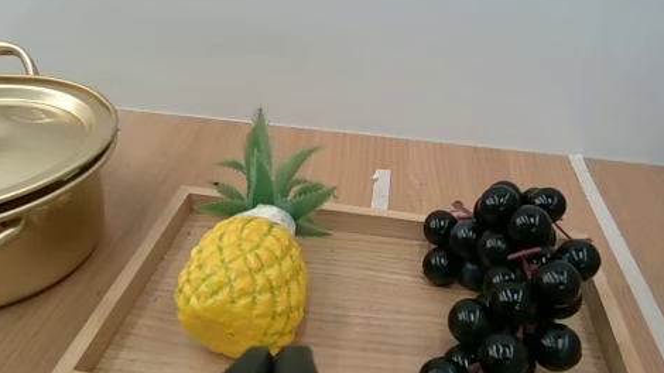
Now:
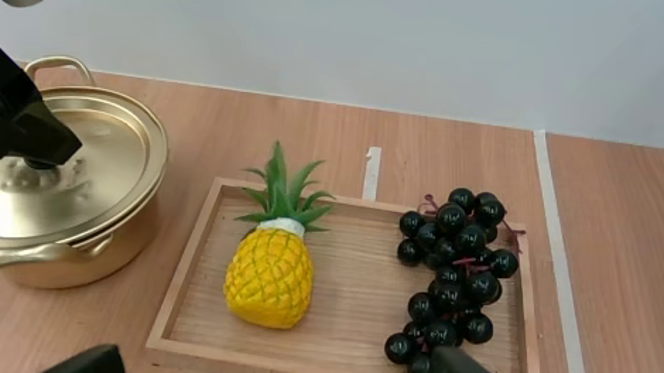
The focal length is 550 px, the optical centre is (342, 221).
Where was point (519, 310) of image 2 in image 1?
[603, 335]
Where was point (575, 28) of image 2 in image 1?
[612, 20]
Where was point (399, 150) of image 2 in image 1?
[412, 172]
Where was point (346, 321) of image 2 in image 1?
[357, 354]
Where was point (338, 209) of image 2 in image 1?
[341, 220]
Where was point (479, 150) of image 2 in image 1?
[509, 173]
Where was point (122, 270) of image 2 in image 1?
[41, 296]
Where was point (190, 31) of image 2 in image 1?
[165, 46]
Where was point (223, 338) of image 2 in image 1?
out of view
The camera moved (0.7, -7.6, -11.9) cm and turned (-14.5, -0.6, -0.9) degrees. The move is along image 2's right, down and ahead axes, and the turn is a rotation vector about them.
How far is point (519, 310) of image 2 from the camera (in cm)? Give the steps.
In image 1: (603, 335)
Lens distortion: small
Without the rotation = (603, 335) rotated by (14.5, 0.6, 0.9) degrees = (604, 198)
Parallax in y = 198 - 310 = -112 px
Pixels from centre = 198 - 221 = -23 px
Depth = (focal length * move down - pixels from centre * move ahead) / parallax = (550 * (-7.6) - (-23) * (-11.9)) / (-112) = (-4180 - 273.7) / (-112) = -4453.7 / (-112) = 39.8 cm
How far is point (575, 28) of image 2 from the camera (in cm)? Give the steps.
In image 1: (612, 20)
Lens distortion: small
Without the rotation = (612, 20) rotated by (14.5, 0.6, 0.9) degrees = (662, -155)
Parallax in y = -155 - 28 = -183 px
Pixels from centre = -155 - 221 = -376 px
Depth = (focal length * move down - pixels from centre * move ahead) / parallax = (550 * (-7.6) - (-376) * (-11.9)) / (-183) = (-4180 - 4474.4) / (-183) = -8654.4 / (-183) = 47.3 cm
